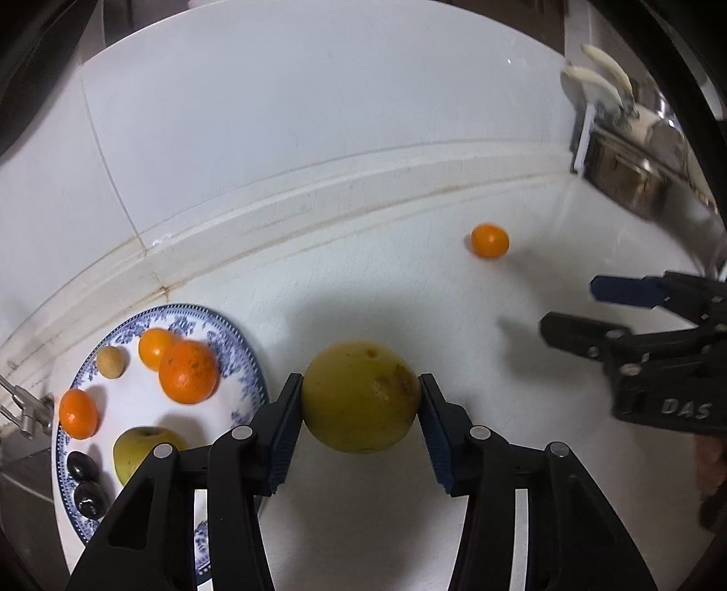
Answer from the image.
From the camera, how far is point column 403, row 334, in cm? No need to be exact. Just the number.
18

From the camera, how far is point column 327, row 142, in cm? No need to be exact. Just the number.
23

From the camera, how far is point column 540, row 414, in cm? No need to be exact. Just the number.
13

From the camera, how far is point column 519, row 299, in cm? No need to be exact. Just the number.
19

From the camera, how far is point column 359, row 74, in cm? No need to be exact. Just the number.
19

From the camera, how far is point column 297, row 371, in cm? No need to be exact. Just the number.
17

From the camera, how far is point column 220, row 208, in cm? No need to be exact. Just the number.
22

